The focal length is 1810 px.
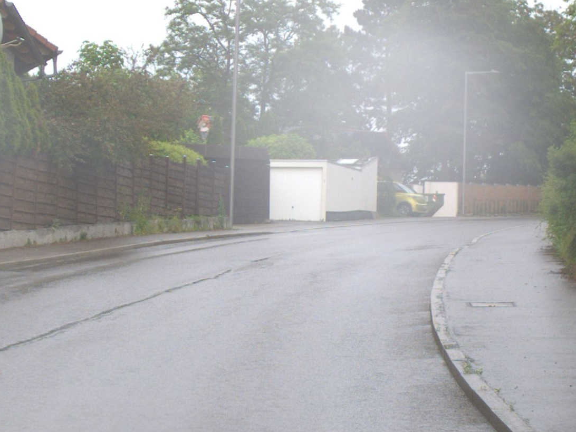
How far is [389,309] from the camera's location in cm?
2312

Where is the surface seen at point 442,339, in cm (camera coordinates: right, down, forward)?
(162, 129, 1912)

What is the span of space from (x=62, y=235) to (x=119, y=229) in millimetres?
5201

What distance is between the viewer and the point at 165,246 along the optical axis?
43.0 metres

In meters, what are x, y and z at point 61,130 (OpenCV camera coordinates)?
(-5.05, -1.90, 40.18)

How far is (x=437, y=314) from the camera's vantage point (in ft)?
73.2

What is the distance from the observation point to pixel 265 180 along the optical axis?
70106mm

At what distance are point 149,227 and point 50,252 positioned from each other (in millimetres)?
12590

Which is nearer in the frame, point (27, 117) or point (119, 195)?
point (27, 117)

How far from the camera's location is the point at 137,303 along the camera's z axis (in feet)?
77.3

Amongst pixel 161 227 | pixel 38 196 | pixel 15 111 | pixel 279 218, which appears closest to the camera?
pixel 15 111

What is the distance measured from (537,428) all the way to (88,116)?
3491 centimetres

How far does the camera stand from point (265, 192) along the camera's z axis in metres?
70.0

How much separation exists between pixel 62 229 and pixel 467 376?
25958 mm

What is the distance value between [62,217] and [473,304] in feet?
64.8

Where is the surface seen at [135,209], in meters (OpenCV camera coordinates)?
(-4.04, -0.17, 47.73)

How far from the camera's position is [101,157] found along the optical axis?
1700 inches

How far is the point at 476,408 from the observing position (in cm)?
1303

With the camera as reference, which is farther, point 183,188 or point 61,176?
point 183,188

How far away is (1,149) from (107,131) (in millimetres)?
7101

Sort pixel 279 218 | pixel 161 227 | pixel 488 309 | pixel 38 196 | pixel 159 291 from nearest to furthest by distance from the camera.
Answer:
pixel 488 309 < pixel 159 291 < pixel 38 196 < pixel 161 227 < pixel 279 218

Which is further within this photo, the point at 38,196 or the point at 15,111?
the point at 38,196

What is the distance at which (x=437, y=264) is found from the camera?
34714mm
